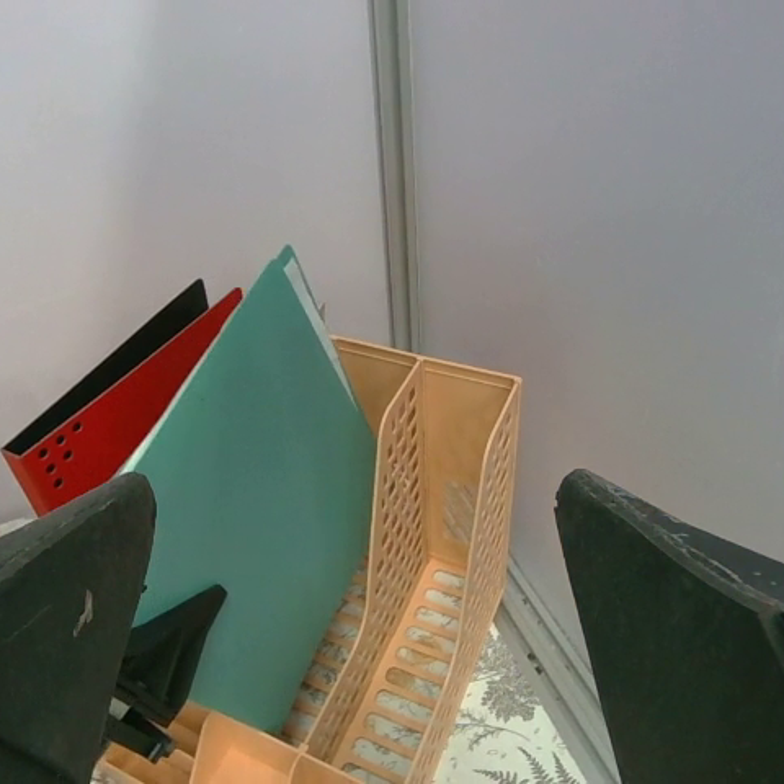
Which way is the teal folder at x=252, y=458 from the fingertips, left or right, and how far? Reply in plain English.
My estimate is 0.066 metres left.

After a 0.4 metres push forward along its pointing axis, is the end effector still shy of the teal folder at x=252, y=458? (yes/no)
no

